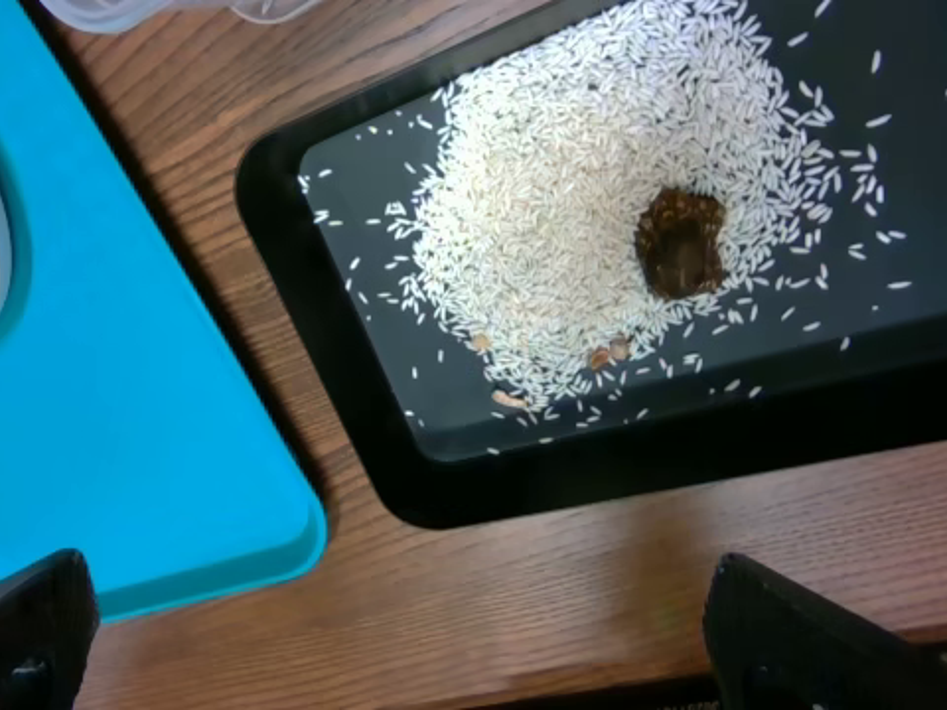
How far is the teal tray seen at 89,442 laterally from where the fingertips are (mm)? left 185 mm
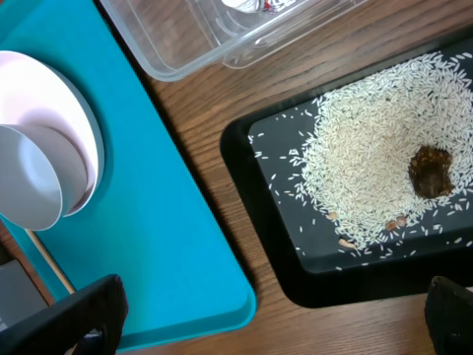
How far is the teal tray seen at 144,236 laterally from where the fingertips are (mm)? left 156 mm
